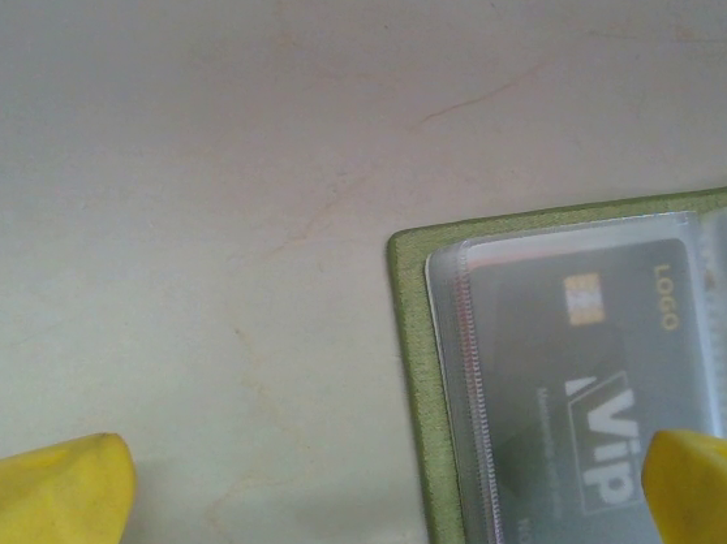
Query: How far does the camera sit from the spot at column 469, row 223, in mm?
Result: Approx. 120 mm
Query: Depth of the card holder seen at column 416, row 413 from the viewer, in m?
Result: Approx. 0.117 m
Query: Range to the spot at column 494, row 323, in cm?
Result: Approx. 11.0 cm
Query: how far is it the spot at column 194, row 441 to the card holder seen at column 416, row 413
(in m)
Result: Approx. 0.049 m
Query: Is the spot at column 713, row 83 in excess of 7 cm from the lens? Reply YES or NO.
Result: YES
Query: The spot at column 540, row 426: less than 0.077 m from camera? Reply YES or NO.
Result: NO
